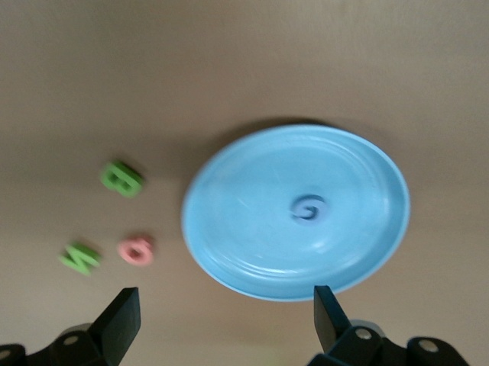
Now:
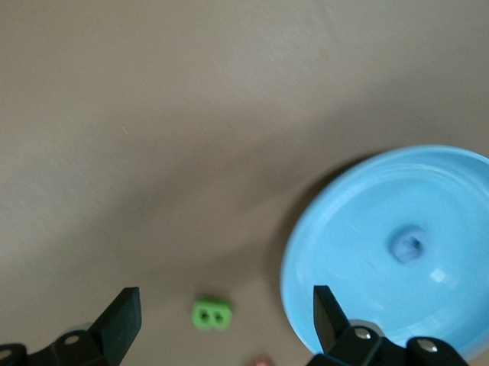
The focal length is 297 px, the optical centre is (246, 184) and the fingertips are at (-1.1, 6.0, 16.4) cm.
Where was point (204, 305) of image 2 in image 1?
[116, 170]
